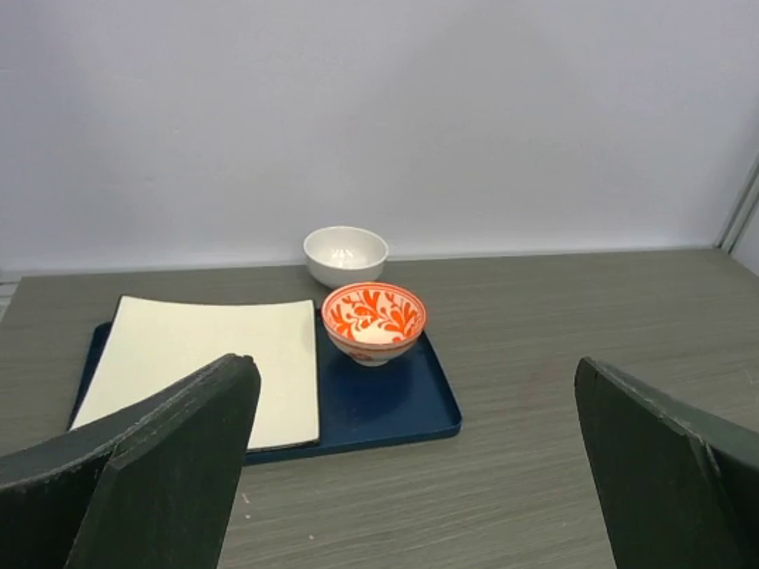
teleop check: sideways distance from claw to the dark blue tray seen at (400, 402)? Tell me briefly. Something like 23 mm to the left.
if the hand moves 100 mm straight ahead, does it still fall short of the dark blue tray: yes
